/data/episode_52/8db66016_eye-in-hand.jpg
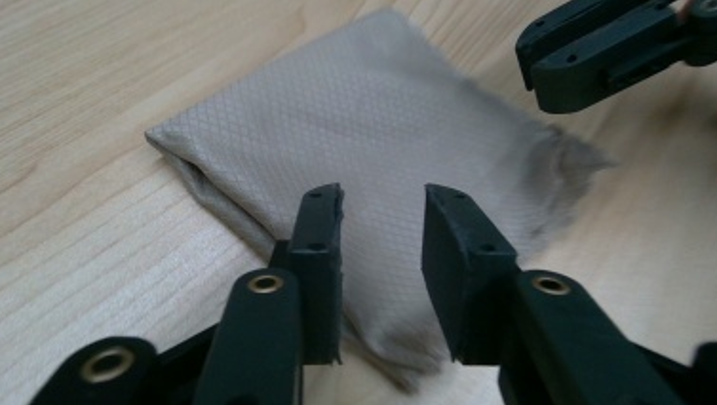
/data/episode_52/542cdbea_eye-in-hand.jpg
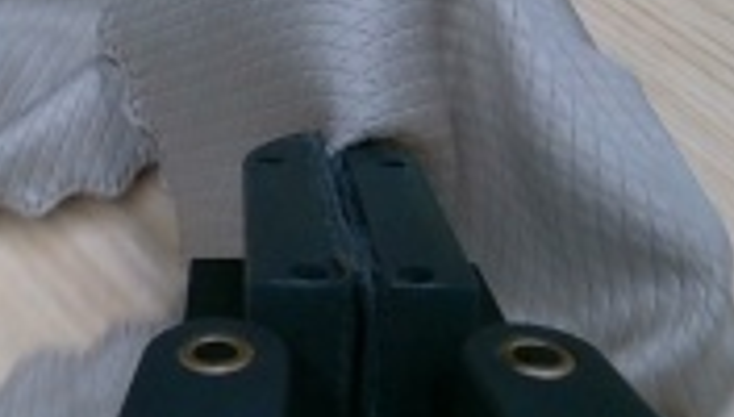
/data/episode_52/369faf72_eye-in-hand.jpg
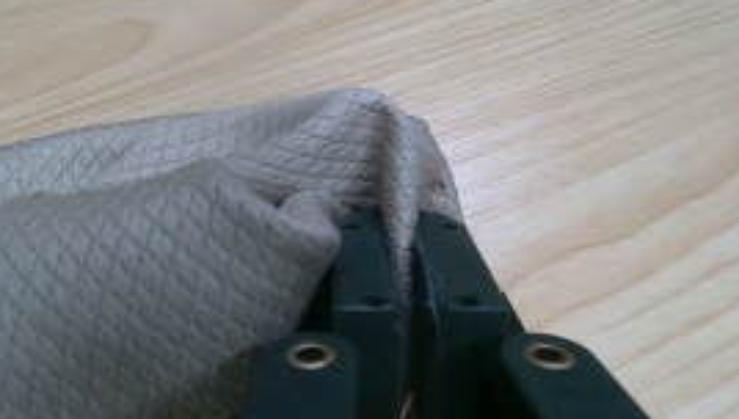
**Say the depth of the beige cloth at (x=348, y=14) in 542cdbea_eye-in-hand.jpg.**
11.4 cm from the camera.

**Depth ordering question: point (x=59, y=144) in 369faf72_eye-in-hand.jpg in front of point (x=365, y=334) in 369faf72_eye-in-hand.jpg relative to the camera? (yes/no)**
no

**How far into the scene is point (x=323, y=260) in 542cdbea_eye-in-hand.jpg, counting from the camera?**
Around 8.3 cm.

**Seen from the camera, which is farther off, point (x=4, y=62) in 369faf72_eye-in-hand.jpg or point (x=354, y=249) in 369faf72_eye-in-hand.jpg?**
Point (x=4, y=62) in 369faf72_eye-in-hand.jpg.

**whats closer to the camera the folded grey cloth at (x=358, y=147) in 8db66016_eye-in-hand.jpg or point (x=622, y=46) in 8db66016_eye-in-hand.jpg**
Point (x=622, y=46) in 8db66016_eye-in-hand.jpg, I think.

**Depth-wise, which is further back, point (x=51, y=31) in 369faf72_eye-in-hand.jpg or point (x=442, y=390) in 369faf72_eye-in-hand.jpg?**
I think point (x=51, y=31) in 369faf72_eye-in-hand.jpg.

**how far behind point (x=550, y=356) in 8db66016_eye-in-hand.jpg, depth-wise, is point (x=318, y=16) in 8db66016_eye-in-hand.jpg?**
Point (x=318, y=16) in 8db66016_eye-in-hand.jpg is 14.8 cm farther back.

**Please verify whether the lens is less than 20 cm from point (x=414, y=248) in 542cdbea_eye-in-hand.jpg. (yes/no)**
yes

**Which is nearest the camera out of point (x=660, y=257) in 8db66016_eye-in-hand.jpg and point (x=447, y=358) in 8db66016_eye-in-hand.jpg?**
Pretty sure it's point (x=447, y=358) in 8db66016_eye-in-hand.jpg.

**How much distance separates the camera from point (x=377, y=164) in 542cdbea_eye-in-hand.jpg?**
It's about 10.5 cm away.

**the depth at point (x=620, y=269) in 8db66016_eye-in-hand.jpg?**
It's about 16.0 cm away.

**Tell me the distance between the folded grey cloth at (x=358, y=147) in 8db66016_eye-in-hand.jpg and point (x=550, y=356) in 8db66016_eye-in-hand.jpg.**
About 11.9 cm, straight-line.

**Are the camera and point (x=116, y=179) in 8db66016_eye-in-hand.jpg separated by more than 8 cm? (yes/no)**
yes

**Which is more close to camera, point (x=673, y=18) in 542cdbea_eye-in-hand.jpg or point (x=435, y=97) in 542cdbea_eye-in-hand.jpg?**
That's point (x=435, y=97) in 542cdbea_eye-in-hand.jpg.

